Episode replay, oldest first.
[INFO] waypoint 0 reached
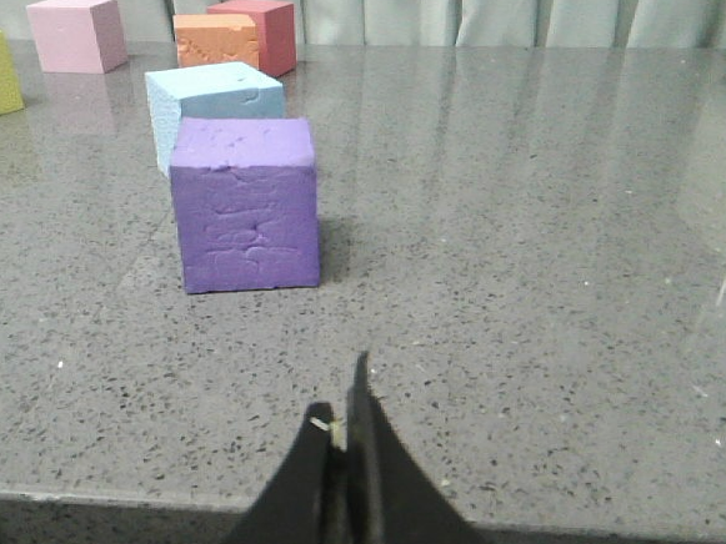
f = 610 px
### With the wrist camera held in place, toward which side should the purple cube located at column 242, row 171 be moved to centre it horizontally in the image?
right

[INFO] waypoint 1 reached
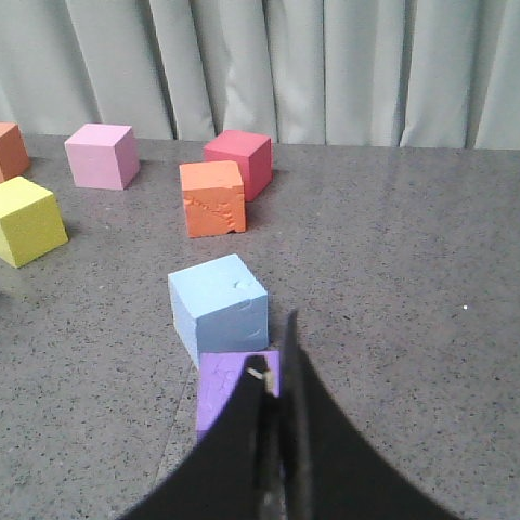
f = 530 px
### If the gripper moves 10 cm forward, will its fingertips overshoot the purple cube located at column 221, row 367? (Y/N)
N

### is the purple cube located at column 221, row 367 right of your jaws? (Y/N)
N

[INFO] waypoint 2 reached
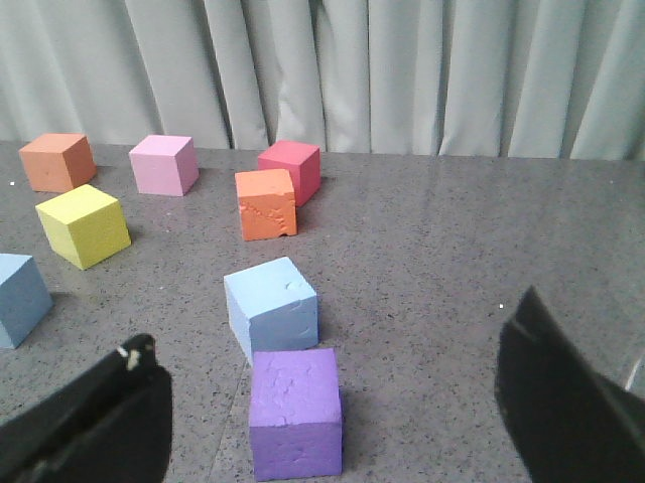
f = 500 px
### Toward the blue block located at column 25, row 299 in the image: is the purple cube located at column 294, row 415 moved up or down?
up

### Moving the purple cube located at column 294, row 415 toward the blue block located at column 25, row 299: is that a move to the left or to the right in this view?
left

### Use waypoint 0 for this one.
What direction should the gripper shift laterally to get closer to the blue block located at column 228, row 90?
left

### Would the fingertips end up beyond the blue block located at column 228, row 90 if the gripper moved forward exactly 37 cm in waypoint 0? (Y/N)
Y

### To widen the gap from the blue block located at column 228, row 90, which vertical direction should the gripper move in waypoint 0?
down

